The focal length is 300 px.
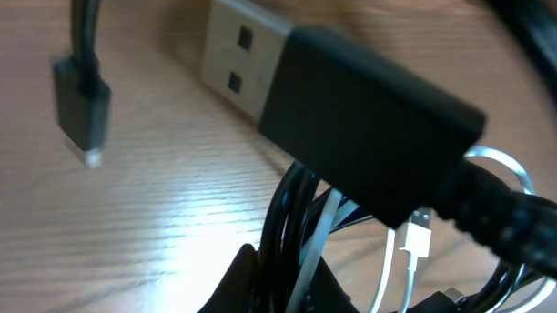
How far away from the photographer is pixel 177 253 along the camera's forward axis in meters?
0.212

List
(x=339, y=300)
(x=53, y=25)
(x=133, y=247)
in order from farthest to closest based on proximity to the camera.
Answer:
(x=133, y=247), (x=53, y=25), (x=339, y=300)

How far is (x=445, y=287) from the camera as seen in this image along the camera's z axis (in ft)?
0.908

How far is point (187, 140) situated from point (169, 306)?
0.124 m

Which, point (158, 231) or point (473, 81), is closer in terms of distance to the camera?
point (158, 231)

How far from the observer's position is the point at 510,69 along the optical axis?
25.1 centimetres

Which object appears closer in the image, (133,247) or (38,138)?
(38,138)

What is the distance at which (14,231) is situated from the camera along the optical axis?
186 millimetres

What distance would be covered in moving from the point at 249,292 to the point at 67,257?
0.631 ft

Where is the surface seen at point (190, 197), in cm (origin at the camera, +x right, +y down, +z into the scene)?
(-6.2, 2.9, 20.8)

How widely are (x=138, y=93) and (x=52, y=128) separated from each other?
2.19 inches

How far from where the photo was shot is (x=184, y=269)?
8.49 inches

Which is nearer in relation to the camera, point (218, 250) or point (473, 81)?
point (218, 250)

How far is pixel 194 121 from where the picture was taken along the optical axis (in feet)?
0.655

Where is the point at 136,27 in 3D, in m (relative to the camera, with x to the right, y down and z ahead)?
(-0.087, -0.080, 0.183)

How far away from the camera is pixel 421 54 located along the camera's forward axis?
23.0 cm

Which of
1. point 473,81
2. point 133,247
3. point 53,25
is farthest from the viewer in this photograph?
point 473,81

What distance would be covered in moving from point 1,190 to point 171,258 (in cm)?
11.1

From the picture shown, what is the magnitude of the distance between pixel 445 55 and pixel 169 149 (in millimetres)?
223

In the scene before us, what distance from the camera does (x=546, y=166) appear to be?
27.9 centimetres

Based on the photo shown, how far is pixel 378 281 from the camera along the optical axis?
0.256 metres

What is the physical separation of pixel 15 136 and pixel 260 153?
0.150 metres

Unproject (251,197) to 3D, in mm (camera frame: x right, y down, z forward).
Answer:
(-20, 30, 218)
